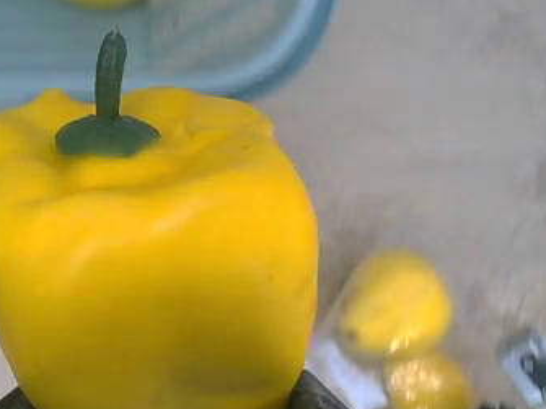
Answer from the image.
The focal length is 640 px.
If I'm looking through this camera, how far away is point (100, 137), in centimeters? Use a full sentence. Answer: From where the picture was taken, point (100, 137) is about 10.8 cm away.
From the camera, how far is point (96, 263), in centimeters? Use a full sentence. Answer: Along the camera's viewing axis, point (96, 263) is 9.5 cm out.
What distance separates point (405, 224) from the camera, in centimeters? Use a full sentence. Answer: The camera sees point (405, 224) at a depth of 51.7 cm.
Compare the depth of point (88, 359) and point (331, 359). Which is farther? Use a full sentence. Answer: For point (88, 359) versus point (331, 359), the deeper object is point (331, 359).
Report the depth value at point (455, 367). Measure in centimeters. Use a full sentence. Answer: Point (455, 367) sits 47.6 cm from the camera.
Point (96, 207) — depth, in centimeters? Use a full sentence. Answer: From the look of it, point (96, 207) is 9.6 cm from the camera.
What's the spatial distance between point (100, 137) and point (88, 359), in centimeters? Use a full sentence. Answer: In the real scene, point (100, 137) and point (88, 359) are separated by 3.8 cm, point to point.
